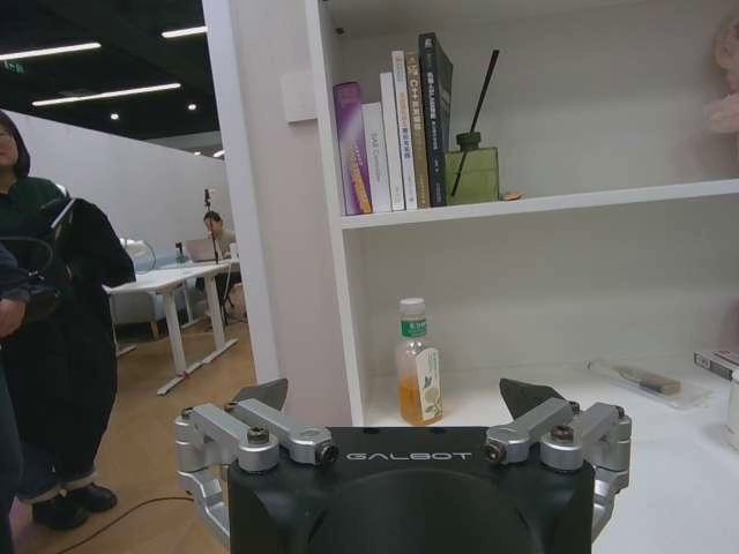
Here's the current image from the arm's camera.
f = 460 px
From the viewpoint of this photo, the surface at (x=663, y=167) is 84 cm away.
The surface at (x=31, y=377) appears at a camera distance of 154 cm.
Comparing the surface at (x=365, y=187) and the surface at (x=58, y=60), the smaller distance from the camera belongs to the surface at (x=365, y=187).
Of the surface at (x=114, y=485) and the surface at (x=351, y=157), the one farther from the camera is the surface at (x=114, y=485).
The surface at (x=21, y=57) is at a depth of 558 cm.
